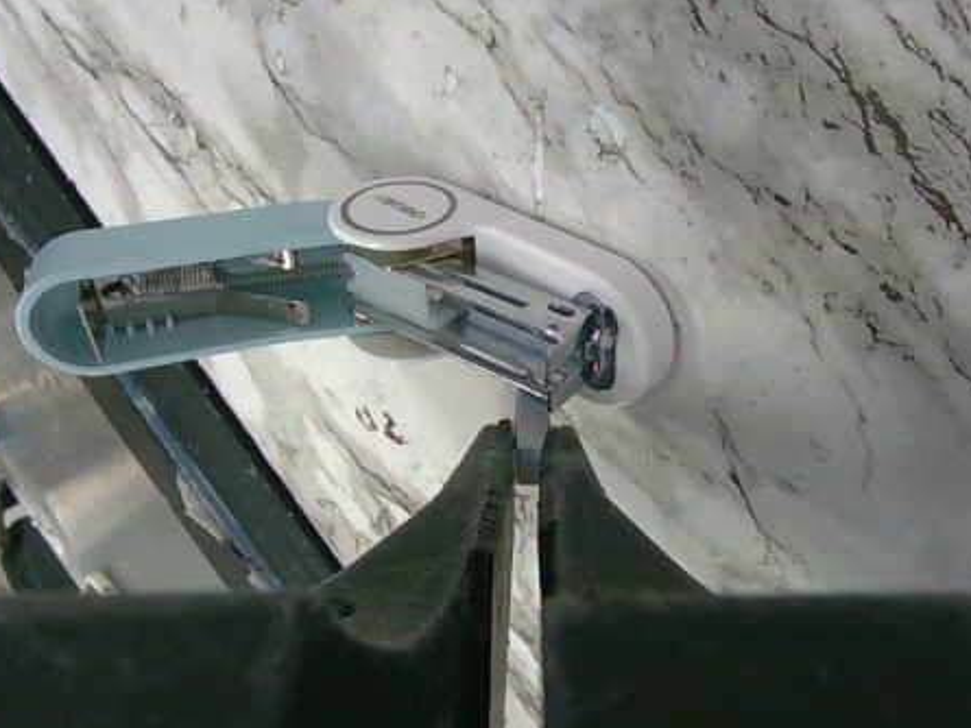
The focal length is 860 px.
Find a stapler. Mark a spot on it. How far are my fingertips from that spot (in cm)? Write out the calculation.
Where the fingertips would meet: at (538, 445), depth ≈ 14.9 cm
Stapler: at (422, 260), depth ≈ 15.3 cm
Ahead = object depth − fingertip depth = 15.3 − 14.9 = 0.4 cm
Right of the fingertips ≈ -2.1 cm
Down from the fingertips ≈ -3.2 cm
Straight-line distance = √(ahead² + right² + down²) = √(0.4² + (-2.1)² + (-3.2)²) = 3.8 cm
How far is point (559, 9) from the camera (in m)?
0.130
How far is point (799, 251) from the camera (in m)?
0.122
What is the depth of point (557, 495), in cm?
10.7
